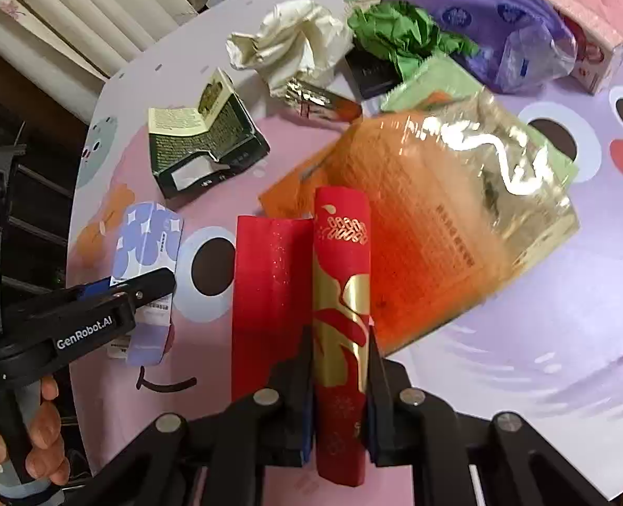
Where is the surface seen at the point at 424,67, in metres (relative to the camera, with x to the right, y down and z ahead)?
(0.073, -0.124, 0.177)

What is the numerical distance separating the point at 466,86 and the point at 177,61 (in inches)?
13.66

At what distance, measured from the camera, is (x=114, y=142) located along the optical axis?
1.066 feet

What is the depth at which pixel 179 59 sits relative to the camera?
33.1 cm

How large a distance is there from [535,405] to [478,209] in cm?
11.0

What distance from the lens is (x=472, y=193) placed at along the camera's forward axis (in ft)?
0.43

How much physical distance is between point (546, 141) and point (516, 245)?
61mm

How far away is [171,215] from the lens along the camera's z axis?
8.82 inches

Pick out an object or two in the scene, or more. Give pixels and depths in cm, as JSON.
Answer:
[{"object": "red-and-gold packet", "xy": [340, 309], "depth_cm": 8.8}]

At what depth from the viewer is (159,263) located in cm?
20.8

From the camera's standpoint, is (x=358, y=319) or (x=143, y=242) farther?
(x=143, y=242)

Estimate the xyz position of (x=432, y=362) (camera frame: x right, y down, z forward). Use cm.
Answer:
(6.2, 5.8, 15.1)

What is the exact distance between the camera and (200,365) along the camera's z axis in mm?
199

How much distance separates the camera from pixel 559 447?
11.0 centimetres

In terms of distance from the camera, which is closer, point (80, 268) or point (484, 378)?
point (484, 378)

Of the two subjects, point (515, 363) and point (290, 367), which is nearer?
point (290, 367)

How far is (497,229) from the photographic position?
13.1cm

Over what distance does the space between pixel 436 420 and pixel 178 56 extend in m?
0.45
